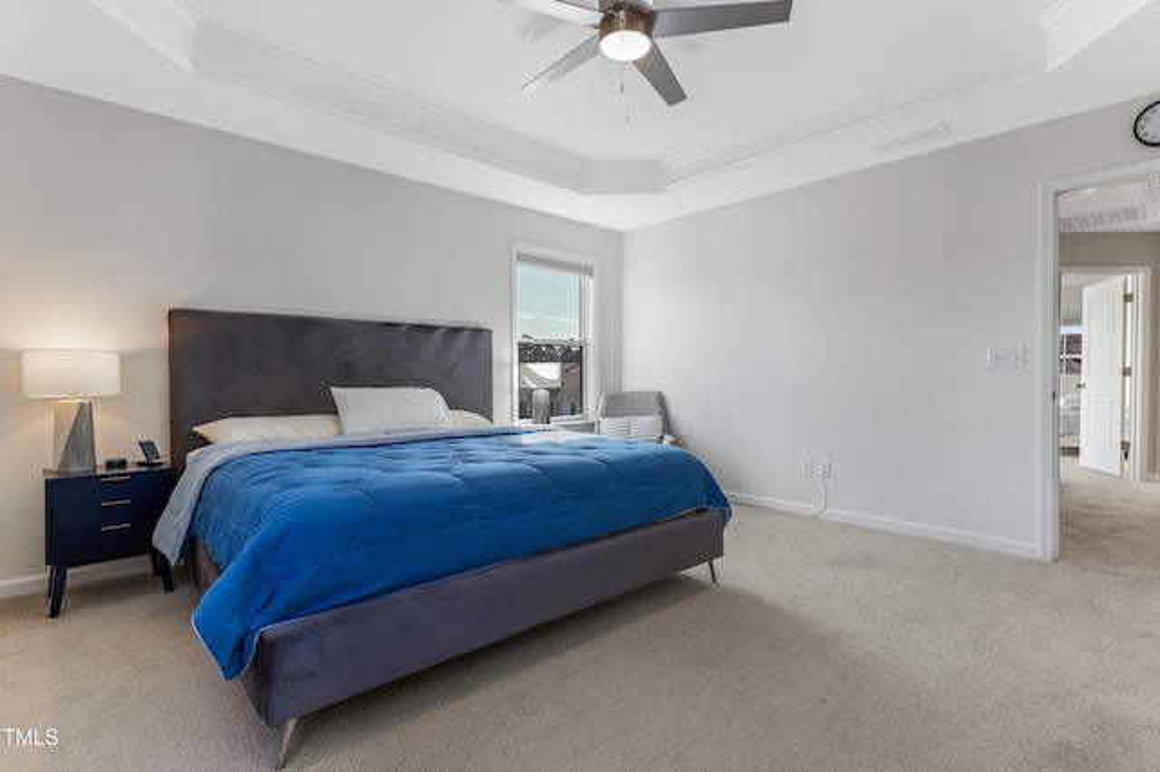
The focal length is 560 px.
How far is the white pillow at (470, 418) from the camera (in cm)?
391.4
